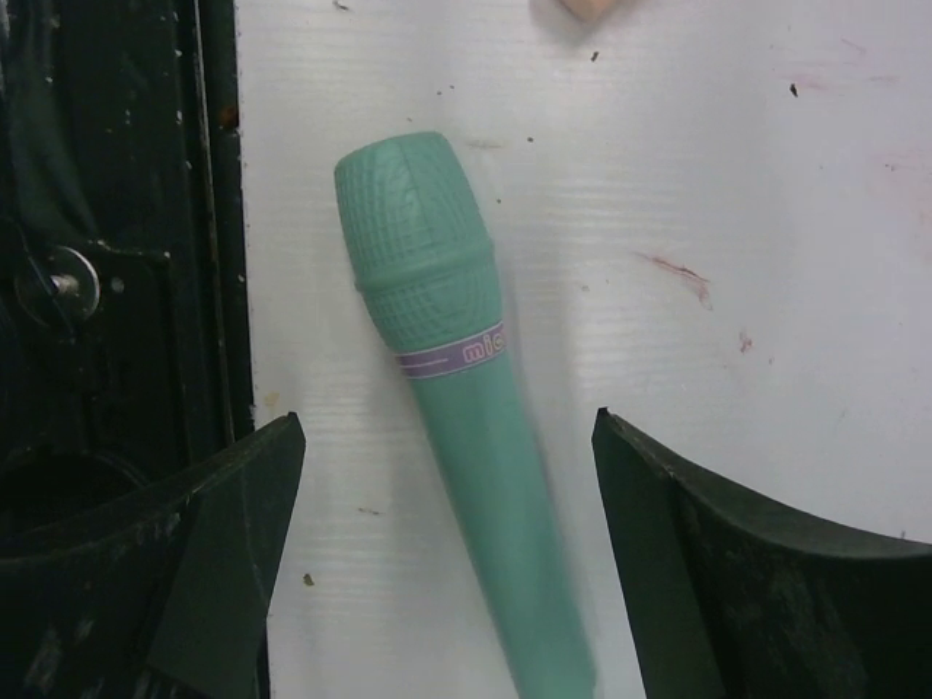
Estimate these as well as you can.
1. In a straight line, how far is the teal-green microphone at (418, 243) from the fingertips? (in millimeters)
53 millimeters
